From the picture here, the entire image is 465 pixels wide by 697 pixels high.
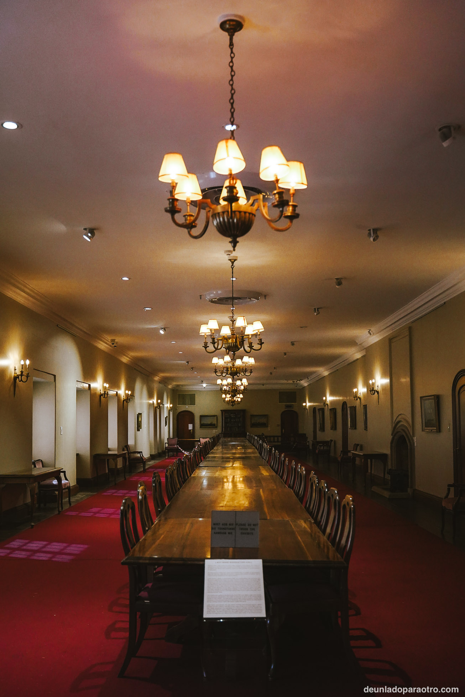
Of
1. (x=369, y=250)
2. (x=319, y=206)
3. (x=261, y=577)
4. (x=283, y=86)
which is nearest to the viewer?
(x=261, y=577)

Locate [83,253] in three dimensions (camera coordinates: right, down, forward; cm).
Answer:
(-183, -116, 666)

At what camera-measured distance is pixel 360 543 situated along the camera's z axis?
21.8ft

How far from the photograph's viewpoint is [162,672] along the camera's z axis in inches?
127

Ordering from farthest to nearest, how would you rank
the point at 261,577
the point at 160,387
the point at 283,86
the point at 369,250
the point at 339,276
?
the point at 160,387
the point at 339,276
the point at 369,250
the point at 283,86
the point at 261,577

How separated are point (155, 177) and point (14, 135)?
3.72ft

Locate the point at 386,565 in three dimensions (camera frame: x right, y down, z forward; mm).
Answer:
(1588, 2239, 5609)

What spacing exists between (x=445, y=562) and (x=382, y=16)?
16.7 ft

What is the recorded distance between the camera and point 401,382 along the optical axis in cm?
1108

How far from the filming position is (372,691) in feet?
9.71

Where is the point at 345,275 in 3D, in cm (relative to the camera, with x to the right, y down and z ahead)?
(164, -105, 785)

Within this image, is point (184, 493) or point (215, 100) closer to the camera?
point (215, 100)

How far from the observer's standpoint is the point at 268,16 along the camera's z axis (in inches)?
108

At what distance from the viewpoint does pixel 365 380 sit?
14.7 m

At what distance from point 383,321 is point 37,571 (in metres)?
8.52

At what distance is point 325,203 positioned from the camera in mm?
5121

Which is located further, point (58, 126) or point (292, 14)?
point (58, 126)

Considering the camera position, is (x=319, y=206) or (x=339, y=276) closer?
(x=319, y=206)

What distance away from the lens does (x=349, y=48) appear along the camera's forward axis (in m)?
2.98

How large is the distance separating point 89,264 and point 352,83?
4666mm

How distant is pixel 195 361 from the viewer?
19.0 metres

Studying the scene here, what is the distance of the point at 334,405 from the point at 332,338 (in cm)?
680

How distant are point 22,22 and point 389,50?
195 cm
